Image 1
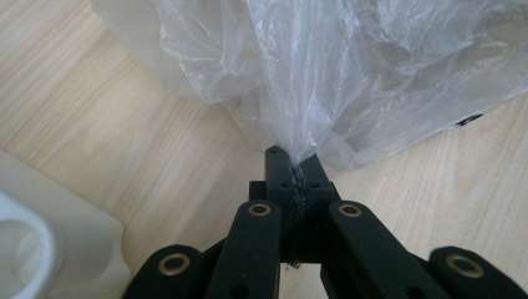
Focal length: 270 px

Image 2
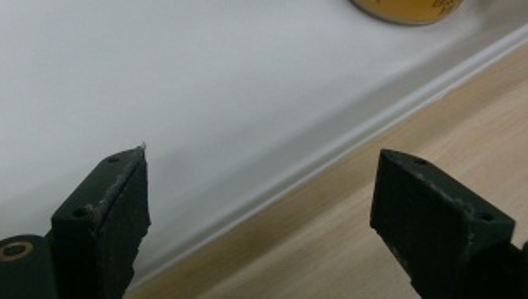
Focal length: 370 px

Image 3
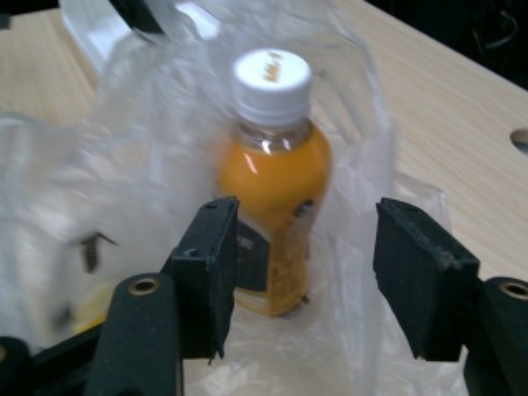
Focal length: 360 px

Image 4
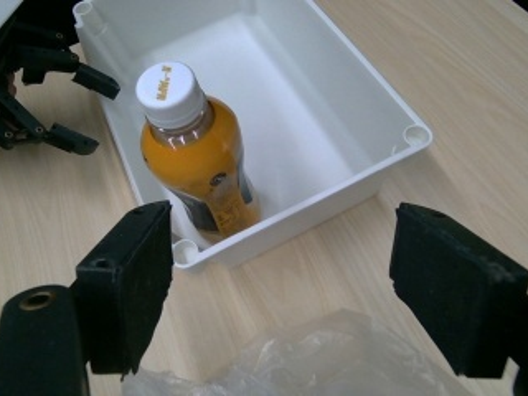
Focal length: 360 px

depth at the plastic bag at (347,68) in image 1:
0.102 m
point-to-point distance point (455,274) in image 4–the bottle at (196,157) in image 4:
0.141 m
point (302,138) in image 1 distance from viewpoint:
0.097 m
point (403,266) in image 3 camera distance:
0.083 m
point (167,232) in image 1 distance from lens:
0.133 m
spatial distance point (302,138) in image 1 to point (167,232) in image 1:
0.084 m
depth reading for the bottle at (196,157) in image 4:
0.190 m
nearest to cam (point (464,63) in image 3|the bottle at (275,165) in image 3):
The bottle at (275,165) in image 3
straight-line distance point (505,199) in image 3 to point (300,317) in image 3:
0.227 m
